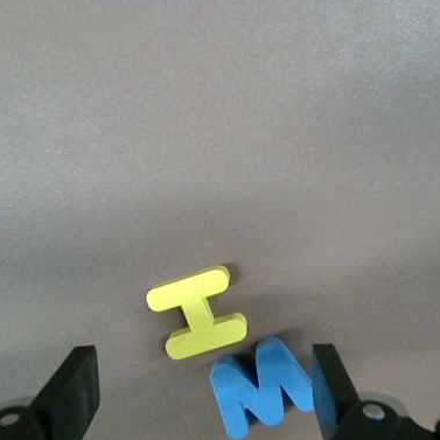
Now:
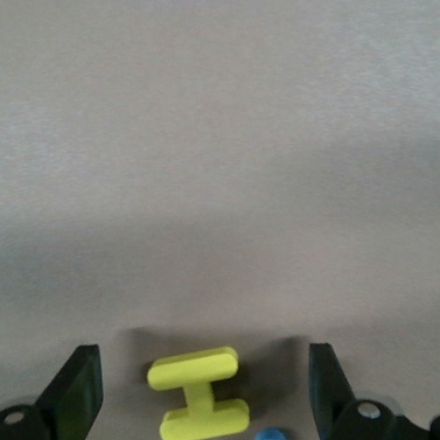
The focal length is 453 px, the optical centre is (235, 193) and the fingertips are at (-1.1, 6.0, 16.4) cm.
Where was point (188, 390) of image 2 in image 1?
[186, 307]
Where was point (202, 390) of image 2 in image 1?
[200, 306]
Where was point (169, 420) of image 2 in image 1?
[173, 338]
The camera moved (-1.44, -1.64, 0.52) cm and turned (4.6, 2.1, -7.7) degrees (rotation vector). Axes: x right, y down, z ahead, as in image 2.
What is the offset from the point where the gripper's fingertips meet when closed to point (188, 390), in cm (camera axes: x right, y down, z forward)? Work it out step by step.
Match in image 1: (186, 307)
Lens distortion: small
Without the rotation = (186, 307) rotated by (-4.6, -2.1, 7.7) degrees = (150, 338)
Shift in y = 338 - 390 = -52 px
Pixels from centre = 338 - 193 = 145 px
Depth = (focal length * move down - pixels from centre * move ahead) / shift = (453 * (-1.64) - 145 * 0.52) / (-52) = (-742.92 - 75.4) / (-52) = -818.32 / (-52) = 15.7 cm
Right of the camera = (x - centre x) * depth / focal length = (188 - 235) * 15.7 / 453 = -1.6 cm
Down from the camera = (y - centre y) * depth / focal length = (390 - 193) * 15.7 / 453 = 6.8 cm
From the fingertips = (right, down, depth) - fingertips = (-1.6, 6.8, 15.7) - (-1.1, 6.0, 16.4) = (-0.5, 0.8, -0.7) cm
Is that point where the fingertips would close? yes
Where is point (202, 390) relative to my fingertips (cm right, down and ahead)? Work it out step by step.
Match in image 1: (200, 306)
Lens distortion: small
Without the rotation = (200, 306) rotated by (-4.6, -2.1, 7.7) degrees = (165, 339)
Shift in y = 339 - 390 = -51 px
Pixels from centre = 339 - 193 = 146 px
Depth = (focal length * move down - pixels from centre * move ahead) / shift = (453 * (-1.64) - 146 * 0.52) / (-51) = (-742.92 - 75.92) / (-51) = -818.84 / (-51) = 16.1 cm
Right of the camera = (x - centre x) * depth / focal length = (202 - 235) * 16.1 / 453 = -1.2 cm
Down from the camera = (y - centre y) * depth / focal length = (390 - 193) * 16.1 / 453 = 7.0 cm
From the fingertips = (right, down, depth) - fingertips = (-1.2, 7.0, 16.1) - (-1.1, 6.0, 16.4) = (-0.1, 1.0, -0.3) cm
Is that point where the fingertips would close? maybe
